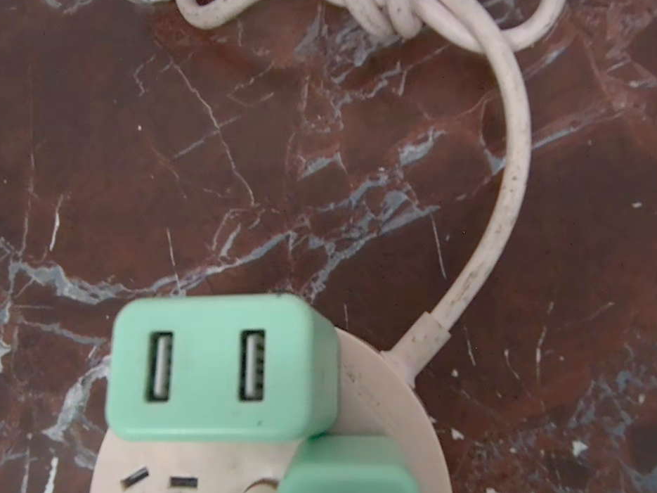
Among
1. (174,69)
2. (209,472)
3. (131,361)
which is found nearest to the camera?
(131,361)

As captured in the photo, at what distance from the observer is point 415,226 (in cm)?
16.5

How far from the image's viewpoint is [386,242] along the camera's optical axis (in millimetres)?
165

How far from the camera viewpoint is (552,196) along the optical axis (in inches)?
6.31

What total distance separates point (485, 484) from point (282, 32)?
0.167m

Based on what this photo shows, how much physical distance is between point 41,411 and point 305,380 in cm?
13.3

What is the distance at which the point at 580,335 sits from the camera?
5.86 inches

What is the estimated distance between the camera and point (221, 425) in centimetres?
8.5

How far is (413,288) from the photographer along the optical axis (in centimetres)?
16.0

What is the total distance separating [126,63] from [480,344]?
0.168 m

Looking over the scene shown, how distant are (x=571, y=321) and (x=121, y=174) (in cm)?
16.8

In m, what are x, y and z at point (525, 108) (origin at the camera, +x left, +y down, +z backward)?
(-0.064, -0.041, -0.155)

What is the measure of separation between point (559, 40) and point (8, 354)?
227 mm

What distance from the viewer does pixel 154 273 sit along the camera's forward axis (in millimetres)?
175

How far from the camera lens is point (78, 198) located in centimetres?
18.6

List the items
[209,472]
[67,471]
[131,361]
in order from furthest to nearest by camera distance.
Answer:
[67,471]
[209,472]
[131,361]

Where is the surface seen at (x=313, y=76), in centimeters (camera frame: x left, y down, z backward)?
(0.5, -5.9, -18.3)

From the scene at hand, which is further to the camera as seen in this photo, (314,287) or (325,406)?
(314,287)

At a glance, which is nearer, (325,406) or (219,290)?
(325,406)

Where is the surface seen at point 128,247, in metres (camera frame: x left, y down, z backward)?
(0.074, 0.001, -0.179)

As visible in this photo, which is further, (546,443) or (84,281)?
(84,281)

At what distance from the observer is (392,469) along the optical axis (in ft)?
0.265

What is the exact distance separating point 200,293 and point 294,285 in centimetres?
3.4
